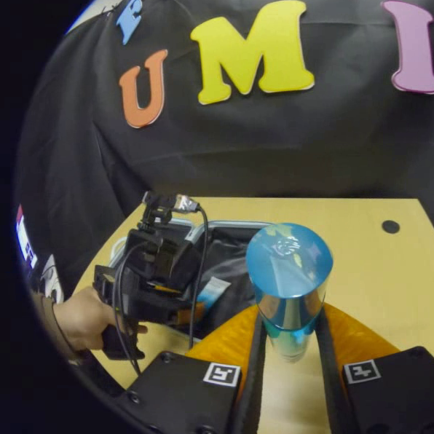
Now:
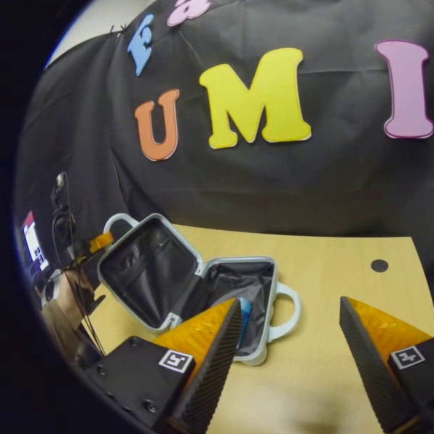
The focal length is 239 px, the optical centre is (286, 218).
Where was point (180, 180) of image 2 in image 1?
[166, 143]
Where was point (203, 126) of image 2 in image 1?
[192, 82]
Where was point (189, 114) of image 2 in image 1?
[178, 72]
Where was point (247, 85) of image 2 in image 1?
[244, 35]
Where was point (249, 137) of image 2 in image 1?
[244, 89]
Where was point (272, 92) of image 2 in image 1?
[272, 40]
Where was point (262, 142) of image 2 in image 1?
[258, 93]
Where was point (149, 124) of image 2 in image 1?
[134, 90]
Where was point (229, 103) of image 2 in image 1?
[222, 54]
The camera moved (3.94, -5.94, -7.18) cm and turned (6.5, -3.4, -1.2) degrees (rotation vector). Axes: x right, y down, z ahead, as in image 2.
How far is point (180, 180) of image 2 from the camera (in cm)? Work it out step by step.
Same point in image 1: (166, 143)
Lens distortion: too large to triangulate
Depth ~ 90.8 cm
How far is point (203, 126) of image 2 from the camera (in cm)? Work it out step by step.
Same point in image 1: (192, 82)
Lens distortion: too large to triangulate
Depth ~ 75.9 cm
